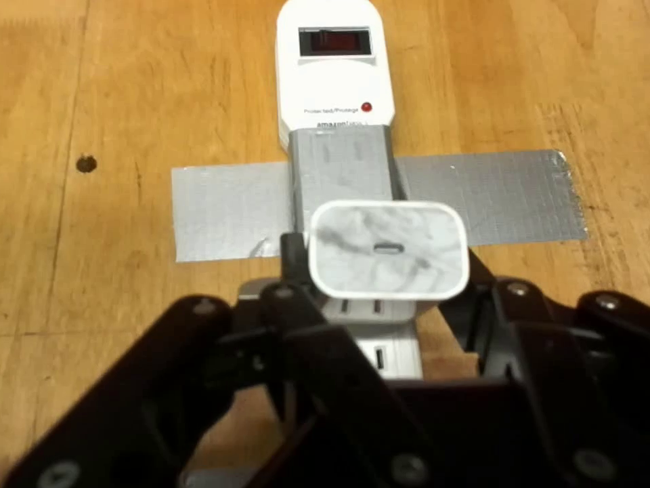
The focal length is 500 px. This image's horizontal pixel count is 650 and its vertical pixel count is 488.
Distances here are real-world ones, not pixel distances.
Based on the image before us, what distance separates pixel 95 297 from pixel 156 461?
151 mm

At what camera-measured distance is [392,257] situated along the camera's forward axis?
14.1 centimetres

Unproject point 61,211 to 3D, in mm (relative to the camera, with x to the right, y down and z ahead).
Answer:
(-121, -15, 221)

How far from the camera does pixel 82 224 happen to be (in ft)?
0.722

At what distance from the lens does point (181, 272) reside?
0.216 m

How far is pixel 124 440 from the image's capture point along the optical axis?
0.075 metres

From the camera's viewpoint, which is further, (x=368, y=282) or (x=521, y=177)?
(x=521, y=177)

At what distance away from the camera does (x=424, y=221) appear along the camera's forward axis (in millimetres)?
144

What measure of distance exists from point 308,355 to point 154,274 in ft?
0.465

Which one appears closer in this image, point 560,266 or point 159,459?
point 159,459

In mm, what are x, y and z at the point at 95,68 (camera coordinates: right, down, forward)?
(-118, -90, 249)

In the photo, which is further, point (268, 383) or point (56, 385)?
point (56, 385)

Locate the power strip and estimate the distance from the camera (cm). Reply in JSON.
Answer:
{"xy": [337, 83], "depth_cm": 22.1}

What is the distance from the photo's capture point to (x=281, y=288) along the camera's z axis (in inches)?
4.92

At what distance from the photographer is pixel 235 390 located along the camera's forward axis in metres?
0.118

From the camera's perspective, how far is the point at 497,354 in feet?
0.373

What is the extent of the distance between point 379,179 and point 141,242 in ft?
0.357

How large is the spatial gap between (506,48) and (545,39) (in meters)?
0.023
